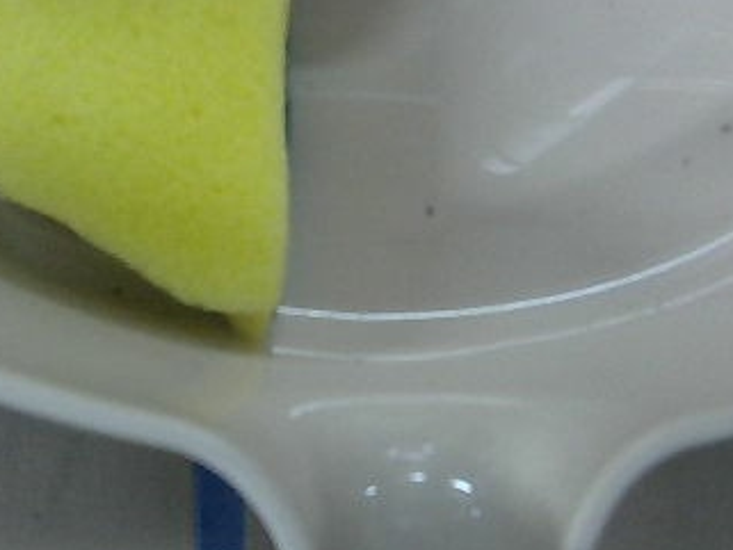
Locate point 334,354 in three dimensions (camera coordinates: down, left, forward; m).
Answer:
(0.012, 0.005, 0.164)

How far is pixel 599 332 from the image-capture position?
0.167 meters

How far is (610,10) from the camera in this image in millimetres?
182

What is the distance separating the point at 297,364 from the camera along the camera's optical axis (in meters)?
0.159

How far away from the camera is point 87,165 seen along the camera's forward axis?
0.483ft

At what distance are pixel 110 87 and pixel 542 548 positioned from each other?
8.4 cm

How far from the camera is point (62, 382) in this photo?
0.139m

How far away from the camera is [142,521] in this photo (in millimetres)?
195

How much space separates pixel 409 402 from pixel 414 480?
0.014m

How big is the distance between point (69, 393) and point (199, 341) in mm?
29

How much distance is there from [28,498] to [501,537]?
4.15 inches

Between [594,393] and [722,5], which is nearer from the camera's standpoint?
[594,393]

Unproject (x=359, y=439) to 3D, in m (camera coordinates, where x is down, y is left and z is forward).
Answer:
(0.022, 0.001, 0.138)

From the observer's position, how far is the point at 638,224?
0.583ft

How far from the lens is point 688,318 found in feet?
0.545

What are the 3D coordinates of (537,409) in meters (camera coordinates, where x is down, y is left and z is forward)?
(0.018, -0.023, 0.141)

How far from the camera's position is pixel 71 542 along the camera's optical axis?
0.193m

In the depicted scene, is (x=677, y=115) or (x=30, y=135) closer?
(x=30, y=135)

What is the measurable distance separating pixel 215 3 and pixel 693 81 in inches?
3.26

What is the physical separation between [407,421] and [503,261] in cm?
4.5

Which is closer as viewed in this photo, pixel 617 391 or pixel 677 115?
pixel 617 391
